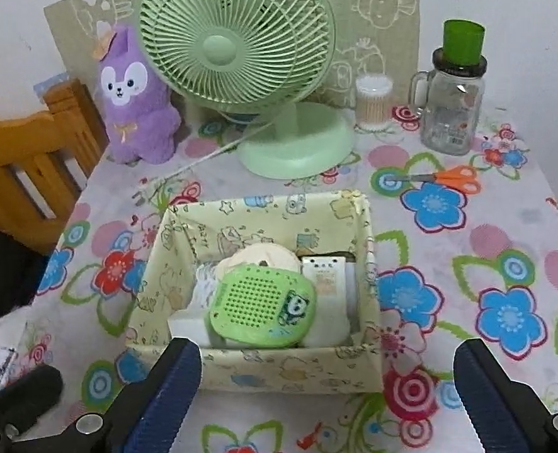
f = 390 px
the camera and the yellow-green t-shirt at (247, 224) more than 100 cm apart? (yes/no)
I don't see the yellow-green t-shirt anywhere in the frame.
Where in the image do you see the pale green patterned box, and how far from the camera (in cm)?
(259, 368), 28 cm
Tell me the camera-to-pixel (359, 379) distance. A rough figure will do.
~28 cm
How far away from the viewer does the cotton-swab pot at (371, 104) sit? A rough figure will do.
~54 cm
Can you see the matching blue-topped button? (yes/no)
no
